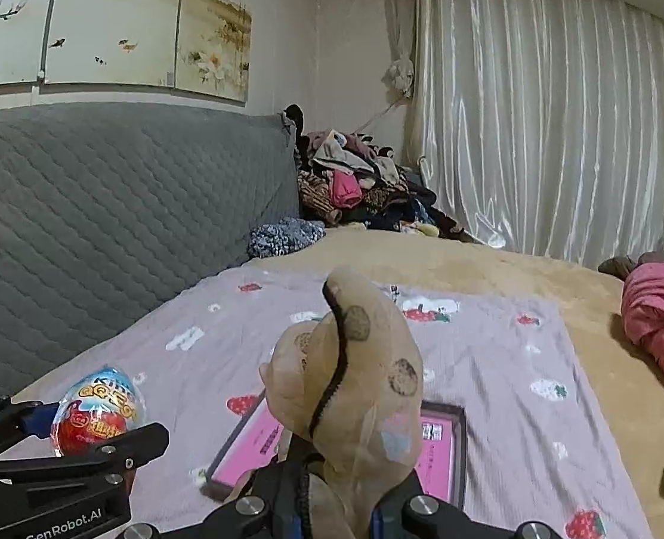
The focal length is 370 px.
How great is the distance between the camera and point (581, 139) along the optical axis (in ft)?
7.033

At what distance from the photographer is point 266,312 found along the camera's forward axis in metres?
0.846

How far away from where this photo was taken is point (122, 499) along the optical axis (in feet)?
0.329

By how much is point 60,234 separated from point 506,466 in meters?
0.960

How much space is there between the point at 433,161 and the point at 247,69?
1.425 m

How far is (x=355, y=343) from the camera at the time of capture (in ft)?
0.289

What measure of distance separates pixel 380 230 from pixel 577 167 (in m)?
1.723

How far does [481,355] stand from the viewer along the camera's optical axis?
2.162 feet

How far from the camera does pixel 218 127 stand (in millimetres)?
1336

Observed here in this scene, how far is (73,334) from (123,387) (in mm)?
695

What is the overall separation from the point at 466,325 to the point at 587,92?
8.261 ft

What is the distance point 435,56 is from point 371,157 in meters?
1.013

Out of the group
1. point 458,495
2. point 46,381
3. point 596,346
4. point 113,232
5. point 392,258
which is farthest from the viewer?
point 392,258

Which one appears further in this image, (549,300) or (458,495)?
(549,300)

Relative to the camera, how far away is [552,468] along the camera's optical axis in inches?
15.15

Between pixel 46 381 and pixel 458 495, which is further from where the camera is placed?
pixel 46 381

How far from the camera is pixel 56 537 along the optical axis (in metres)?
0.070

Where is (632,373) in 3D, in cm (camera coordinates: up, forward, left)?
(-19.6, 60.3, -68.6)

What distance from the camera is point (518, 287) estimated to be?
1102 mm

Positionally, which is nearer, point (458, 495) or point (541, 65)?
point (458, 495)

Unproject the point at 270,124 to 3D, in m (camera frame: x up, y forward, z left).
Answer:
(0.755, 1.772, 0.310)

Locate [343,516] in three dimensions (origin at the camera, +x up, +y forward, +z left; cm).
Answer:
(-6.0, 7.5, -0.3)

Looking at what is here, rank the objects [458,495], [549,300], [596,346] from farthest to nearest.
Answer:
[549,300] → [596,346] → [458,495]
